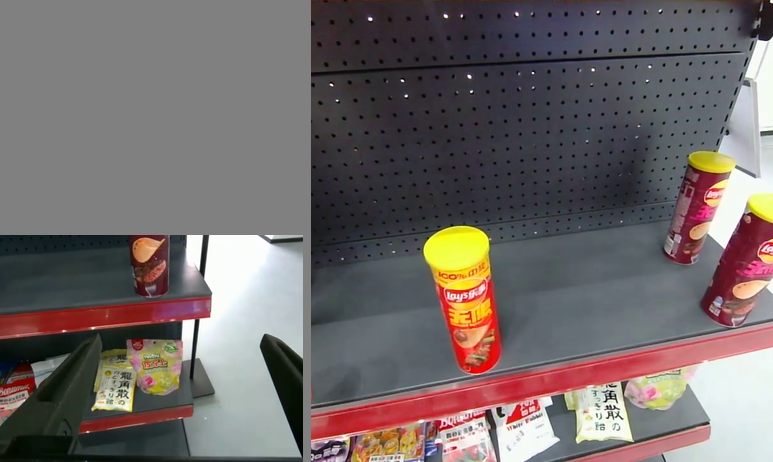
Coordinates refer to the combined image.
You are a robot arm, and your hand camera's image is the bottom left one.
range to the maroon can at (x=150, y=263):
0.34 metres
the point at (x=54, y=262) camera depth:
0.54 metres
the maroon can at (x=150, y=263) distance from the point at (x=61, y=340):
0.61 metres
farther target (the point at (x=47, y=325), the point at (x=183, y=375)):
the point at (x=183, y=375)
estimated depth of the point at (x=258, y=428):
1.18 metres
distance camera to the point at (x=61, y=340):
0.83 metres
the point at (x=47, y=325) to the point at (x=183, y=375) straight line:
0.55 metres
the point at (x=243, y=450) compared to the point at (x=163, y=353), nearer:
the point at (x=163, y=353)
